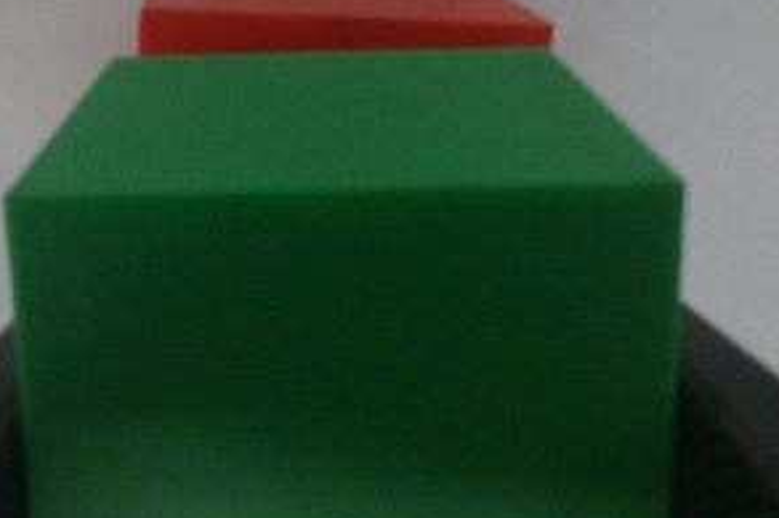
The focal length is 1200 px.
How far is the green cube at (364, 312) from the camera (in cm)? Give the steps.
True span ≈ 5.4 cm
Edges: (17, 312), (676, 312)
Apparent span = 676 - 17 = 659 px
Depth = focal length * true span / apparent span = 1200 * 5.4 / 659 = 9.8 cm
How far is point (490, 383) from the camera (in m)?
0.10
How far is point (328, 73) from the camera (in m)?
0.14
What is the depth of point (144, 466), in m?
0.10
